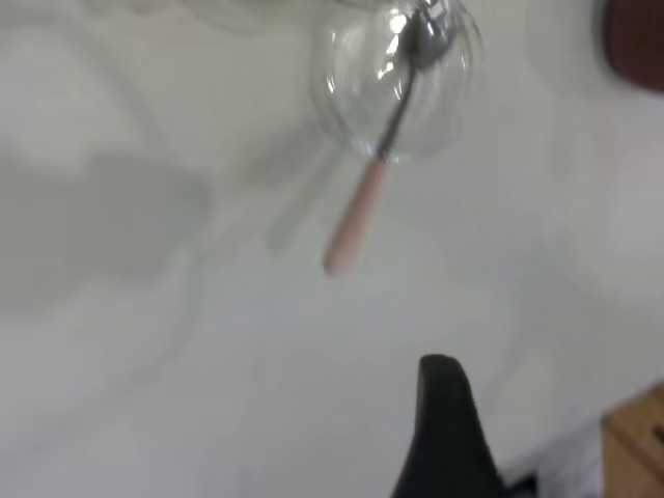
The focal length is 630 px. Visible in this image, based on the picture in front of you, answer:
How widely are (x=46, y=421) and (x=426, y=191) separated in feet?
0.71

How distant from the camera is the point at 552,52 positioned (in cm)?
36.8

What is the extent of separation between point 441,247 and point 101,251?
185 mm

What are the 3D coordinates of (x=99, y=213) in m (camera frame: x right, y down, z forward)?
(-0.100, -0.018, 0.266)

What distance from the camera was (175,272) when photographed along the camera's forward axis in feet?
0.95

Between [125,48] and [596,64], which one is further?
[596,64]

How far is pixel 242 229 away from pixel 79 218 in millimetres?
71

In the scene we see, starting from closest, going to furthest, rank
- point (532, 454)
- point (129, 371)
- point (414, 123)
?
1. point (129, 371)
2. point (414, 123)
3. point (532, 454)

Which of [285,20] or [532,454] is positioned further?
[532,454]

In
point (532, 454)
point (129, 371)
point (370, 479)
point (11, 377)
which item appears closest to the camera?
point (11, 377)

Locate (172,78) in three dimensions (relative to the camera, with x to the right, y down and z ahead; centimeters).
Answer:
(-6.9, -7.4, 26.6)

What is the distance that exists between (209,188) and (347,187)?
72mm

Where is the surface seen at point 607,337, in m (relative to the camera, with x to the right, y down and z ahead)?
(0.194, 0.059, 0.463)

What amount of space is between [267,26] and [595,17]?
210 millimetres

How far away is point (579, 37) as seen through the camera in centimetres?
37.5

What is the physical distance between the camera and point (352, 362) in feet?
1.16

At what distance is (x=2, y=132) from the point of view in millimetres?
240

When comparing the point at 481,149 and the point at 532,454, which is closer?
the point at 481,149

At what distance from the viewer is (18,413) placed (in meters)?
0.27

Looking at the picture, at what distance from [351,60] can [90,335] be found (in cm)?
17.3

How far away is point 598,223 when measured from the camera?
426 mm

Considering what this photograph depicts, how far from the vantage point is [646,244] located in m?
0.46

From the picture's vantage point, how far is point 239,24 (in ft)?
0.90
